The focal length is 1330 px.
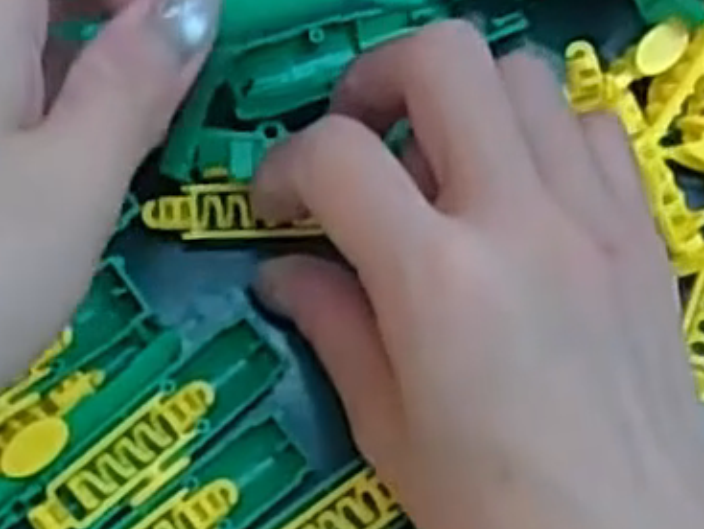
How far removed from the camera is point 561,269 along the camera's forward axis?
258 mm

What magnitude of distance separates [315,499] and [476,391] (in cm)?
6.9

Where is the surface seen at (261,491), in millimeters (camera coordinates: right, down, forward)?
(-21, 52, 302)

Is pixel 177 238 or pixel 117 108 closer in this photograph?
pixel 117 108

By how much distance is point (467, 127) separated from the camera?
26.8 cm

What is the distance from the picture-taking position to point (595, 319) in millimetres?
258

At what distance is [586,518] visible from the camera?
0.817ft

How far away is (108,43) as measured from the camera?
0.823 ft

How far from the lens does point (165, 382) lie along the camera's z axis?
0.995ft

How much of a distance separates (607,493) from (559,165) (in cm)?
6.6

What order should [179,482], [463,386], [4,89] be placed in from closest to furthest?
[4,89], [463,386], [179,482]

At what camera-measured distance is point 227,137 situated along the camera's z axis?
1.017 feet

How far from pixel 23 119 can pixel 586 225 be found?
11.2 cm

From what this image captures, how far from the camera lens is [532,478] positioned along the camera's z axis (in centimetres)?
25.0

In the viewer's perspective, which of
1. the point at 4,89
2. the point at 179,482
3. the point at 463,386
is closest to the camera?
the point at 4,89

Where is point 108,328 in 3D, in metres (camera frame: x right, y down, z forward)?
(-0.057, 0.015, 0.306)

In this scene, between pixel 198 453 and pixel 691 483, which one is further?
pixel 198 453

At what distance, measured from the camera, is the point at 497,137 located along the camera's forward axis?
10.57 inches

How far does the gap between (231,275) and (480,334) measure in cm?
9.0

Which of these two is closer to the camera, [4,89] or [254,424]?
[4,89]

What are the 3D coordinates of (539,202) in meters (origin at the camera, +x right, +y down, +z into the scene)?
(0.037, -0.012, 0.265)
